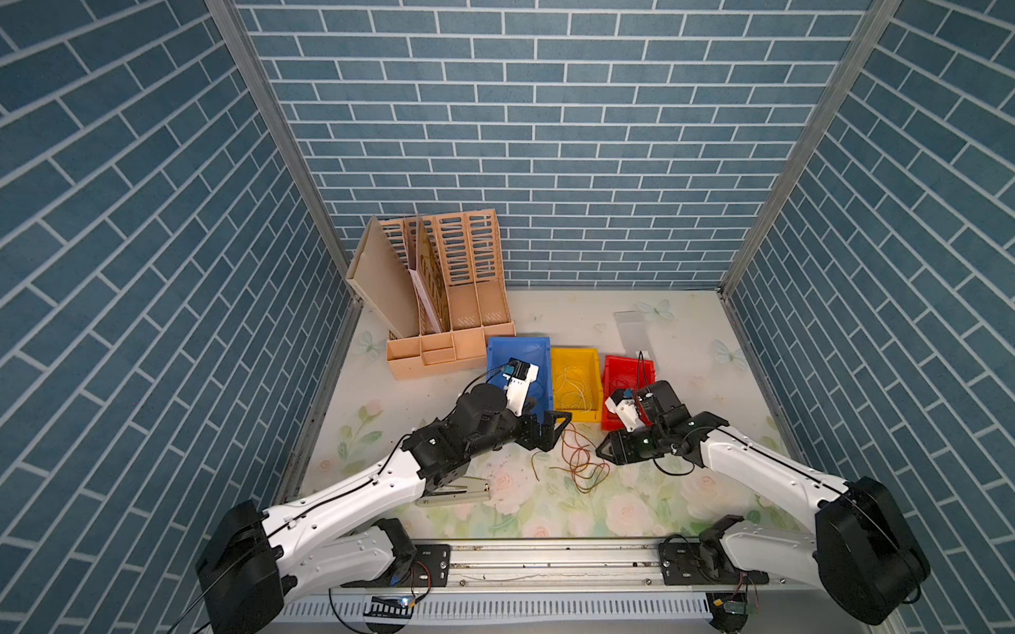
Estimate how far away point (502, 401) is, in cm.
57.8
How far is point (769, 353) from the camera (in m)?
1.078
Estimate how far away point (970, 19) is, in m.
0.593
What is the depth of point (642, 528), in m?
0.804
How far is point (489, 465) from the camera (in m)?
0.880
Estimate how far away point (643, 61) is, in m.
0.787
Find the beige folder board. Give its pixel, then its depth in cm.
(377, 268), 99.0 cm
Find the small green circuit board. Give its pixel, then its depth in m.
(738, 607), 0.717 m
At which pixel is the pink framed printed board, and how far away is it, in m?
(425, 277), 0.906 m
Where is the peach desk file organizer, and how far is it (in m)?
(464, 250), 1.119 m
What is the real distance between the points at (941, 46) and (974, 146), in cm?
19.0
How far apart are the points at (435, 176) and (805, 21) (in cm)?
82.1
